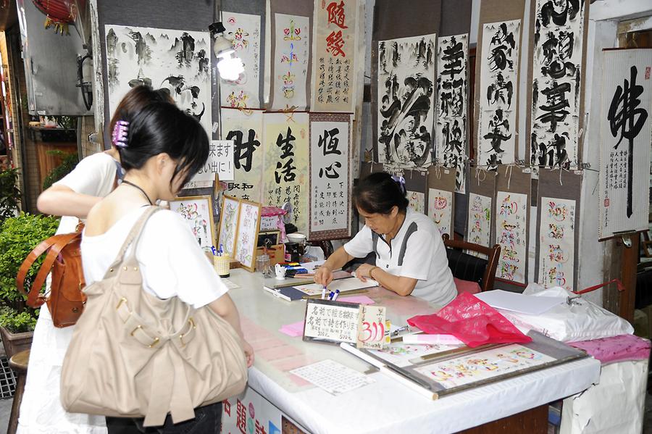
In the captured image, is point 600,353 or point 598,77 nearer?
point 600,353

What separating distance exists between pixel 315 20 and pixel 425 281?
2242 millimetres

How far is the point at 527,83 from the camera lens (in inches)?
133

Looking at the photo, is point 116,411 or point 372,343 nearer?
point 116,411

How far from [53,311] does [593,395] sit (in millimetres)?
1891

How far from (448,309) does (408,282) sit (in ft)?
1.82

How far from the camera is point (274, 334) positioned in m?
2.16

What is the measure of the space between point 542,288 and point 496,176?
1.29 m

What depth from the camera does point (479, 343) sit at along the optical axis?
6.31 feet

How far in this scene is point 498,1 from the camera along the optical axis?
11.4ft

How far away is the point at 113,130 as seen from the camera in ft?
4.89

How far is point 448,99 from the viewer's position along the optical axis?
12.7ft

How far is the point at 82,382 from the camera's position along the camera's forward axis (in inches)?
48.9

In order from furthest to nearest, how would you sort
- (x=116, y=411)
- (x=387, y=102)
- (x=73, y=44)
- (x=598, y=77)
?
1. (x=387, y=102)
2. (x=73, y=44)
3. (x=598, y=77)
4. (x=116, y=411)

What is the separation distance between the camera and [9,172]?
5.10 meters

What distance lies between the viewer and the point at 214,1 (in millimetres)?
3547

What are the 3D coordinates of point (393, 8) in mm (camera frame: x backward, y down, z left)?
(-4234, -1588, -510)

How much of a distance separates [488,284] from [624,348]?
1075 millimetres

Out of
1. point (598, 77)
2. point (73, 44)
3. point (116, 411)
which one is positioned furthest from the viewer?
point (73, 44)

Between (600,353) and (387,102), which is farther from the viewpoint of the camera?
(387,102)

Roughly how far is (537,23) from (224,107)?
202cm

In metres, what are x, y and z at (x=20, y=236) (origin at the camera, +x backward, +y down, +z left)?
(-3.04, 0.11, 1.67)

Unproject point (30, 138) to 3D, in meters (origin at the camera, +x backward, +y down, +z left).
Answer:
(-7.95, -1.12, 4.23)
